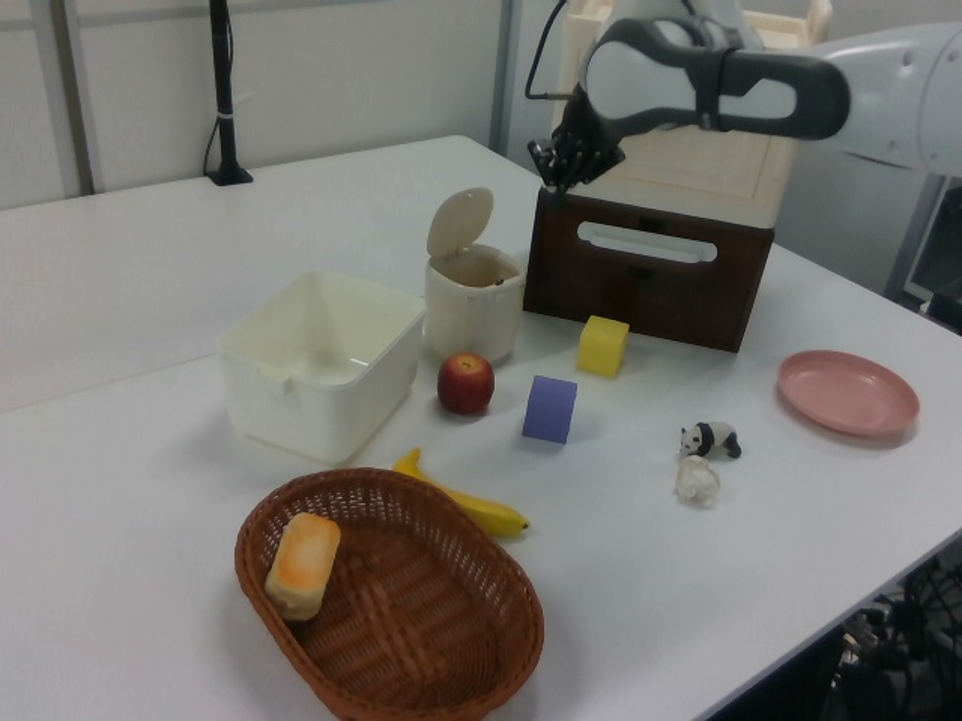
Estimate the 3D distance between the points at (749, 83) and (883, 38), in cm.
9.9
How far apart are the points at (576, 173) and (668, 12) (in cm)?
24.7
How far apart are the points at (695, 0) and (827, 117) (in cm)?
23.0
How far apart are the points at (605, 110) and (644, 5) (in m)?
0.13
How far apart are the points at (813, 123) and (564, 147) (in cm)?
37.3
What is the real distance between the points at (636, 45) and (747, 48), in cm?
12.3
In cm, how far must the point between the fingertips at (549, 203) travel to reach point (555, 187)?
3.9
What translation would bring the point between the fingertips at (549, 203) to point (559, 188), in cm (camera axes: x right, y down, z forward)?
1.0, -1.1, -3.9
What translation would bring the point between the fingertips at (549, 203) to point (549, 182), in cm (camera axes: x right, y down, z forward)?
-0.4, -1.5, -5.7
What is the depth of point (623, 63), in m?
0.79
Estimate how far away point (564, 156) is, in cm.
104.3
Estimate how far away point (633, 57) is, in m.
0.79
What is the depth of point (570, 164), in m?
1.05
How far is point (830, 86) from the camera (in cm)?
68.0
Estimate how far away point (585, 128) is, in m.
0.99
